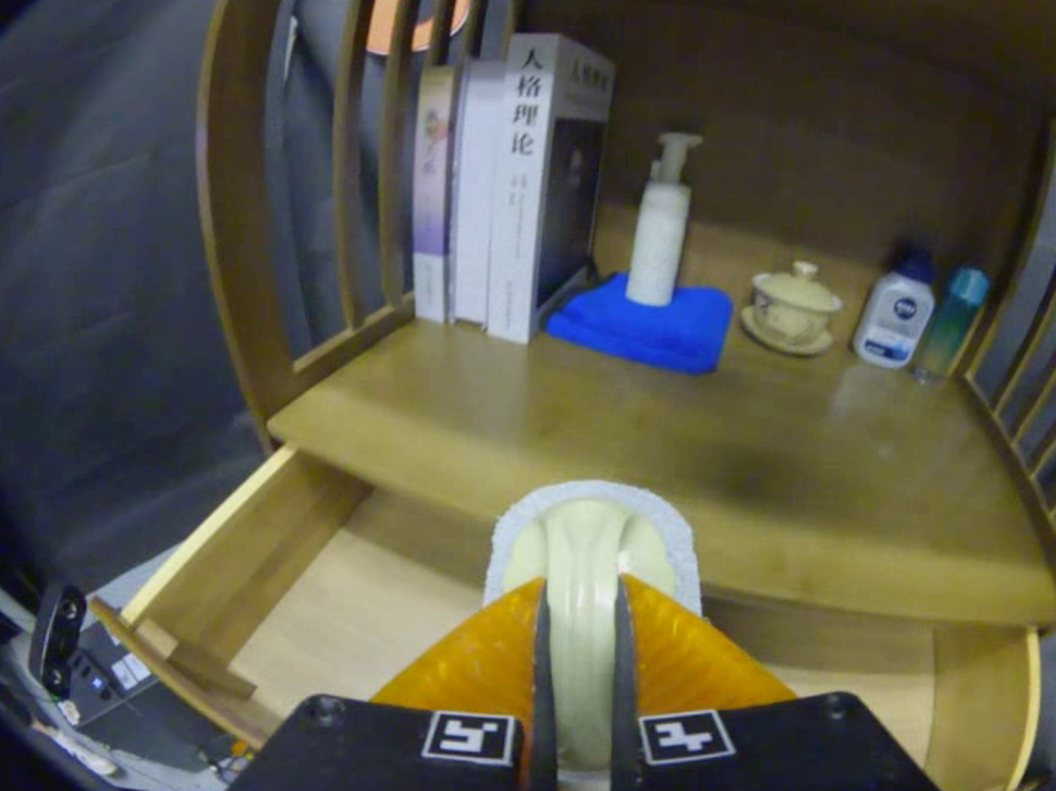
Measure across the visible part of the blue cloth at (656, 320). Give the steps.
Actual span ≈ 13.0 cm
Opposite edges: (571, 299), (724, 337)
Span in pixels = √((724 - 571)² + (337 - 299)²) = 158 px
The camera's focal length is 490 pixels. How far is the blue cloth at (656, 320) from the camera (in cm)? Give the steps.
Distance = focal length · actual span / span in pixels = 490 · 13.0 / 158 = 40.3 cm
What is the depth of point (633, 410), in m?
0.321
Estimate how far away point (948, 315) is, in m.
0.364
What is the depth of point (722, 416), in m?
0.324
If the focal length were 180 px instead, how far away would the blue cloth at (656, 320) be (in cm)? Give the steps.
Distance = focal length · actual span / span in pixels = 180 · 13.0 / 158 = 14.8 cm
